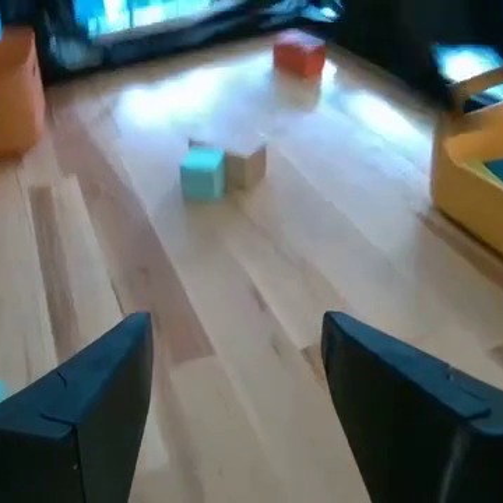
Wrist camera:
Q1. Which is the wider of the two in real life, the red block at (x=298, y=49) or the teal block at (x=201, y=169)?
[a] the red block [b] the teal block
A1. a

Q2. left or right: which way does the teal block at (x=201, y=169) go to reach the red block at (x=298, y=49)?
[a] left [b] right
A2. b

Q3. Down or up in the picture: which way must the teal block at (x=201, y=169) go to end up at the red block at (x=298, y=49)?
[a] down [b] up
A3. b

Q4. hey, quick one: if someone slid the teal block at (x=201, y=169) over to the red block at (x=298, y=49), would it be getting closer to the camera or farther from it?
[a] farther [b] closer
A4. a

